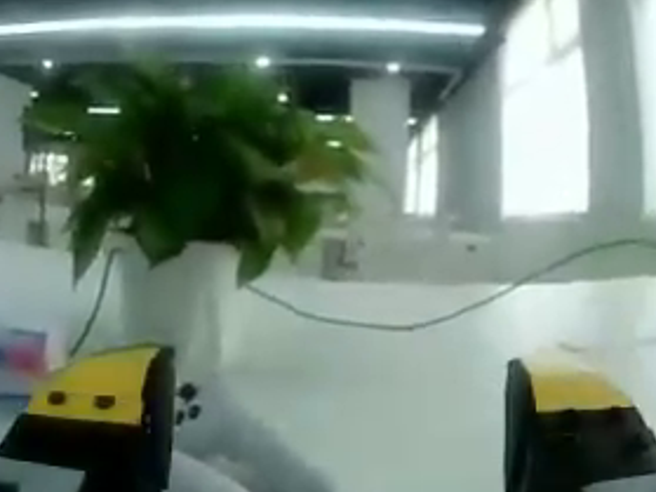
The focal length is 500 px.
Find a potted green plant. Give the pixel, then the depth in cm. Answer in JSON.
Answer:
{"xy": [186, 180], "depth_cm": 40.6}

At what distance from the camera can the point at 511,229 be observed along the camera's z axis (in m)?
3.900

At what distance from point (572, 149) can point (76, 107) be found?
308.4 centimetres

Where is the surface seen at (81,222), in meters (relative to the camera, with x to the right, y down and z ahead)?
(-0.215, -0.013, 0.397)

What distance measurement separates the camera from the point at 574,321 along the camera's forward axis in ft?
2.418

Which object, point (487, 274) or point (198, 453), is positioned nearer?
point (198, 453)

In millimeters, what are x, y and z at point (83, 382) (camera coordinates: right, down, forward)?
(-51, 31, 95)

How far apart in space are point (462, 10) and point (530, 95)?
3.608 ft

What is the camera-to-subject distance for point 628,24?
2099 millimetres

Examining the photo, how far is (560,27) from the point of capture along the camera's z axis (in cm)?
294.7

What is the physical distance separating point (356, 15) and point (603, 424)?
441.8 centimetres

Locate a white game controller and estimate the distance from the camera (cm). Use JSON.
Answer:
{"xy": [229, 457], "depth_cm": 24.2}

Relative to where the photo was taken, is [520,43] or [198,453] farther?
[520,43]

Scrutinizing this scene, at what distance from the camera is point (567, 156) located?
9.631ft

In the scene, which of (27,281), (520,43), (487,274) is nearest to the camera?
(27,281)

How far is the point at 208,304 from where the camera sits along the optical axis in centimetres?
48.1

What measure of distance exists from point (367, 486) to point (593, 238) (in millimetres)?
2767

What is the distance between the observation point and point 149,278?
18.42 inches

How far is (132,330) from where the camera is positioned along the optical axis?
1.639 ft
